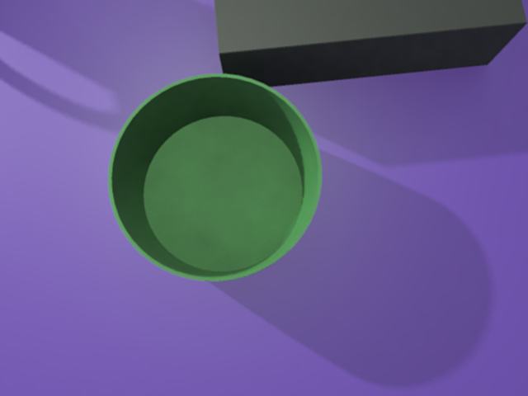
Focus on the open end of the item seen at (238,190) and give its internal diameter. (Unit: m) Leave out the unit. 0.11
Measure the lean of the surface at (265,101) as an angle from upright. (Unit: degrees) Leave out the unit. 5
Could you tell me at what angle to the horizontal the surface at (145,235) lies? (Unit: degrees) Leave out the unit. 81
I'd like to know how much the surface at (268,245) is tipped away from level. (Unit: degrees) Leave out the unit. 0
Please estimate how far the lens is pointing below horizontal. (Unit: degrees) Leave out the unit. 78
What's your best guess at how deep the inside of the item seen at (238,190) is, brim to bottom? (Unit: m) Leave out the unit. 0.04
